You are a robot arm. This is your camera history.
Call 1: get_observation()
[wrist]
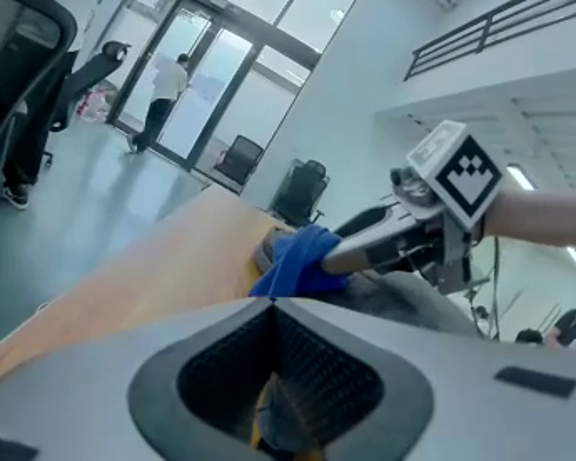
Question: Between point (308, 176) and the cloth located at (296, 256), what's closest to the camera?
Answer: the cloth located at (296, 256)

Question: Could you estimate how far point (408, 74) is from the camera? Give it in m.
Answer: about 3.41 m

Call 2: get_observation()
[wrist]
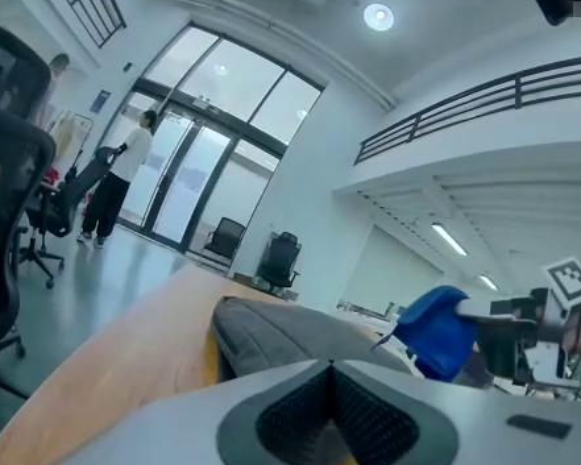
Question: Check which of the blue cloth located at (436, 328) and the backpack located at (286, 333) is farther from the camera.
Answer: the backpack

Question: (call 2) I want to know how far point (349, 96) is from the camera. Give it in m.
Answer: about 4.13 m

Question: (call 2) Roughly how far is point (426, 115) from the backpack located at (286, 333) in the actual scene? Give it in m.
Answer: about 3.71 m

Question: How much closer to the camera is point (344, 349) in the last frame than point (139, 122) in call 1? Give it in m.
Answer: 3.23 m

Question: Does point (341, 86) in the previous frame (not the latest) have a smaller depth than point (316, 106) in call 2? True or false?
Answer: true

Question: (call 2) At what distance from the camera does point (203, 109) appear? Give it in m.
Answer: about 3.70 m

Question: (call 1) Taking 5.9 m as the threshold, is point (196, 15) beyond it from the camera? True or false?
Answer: false

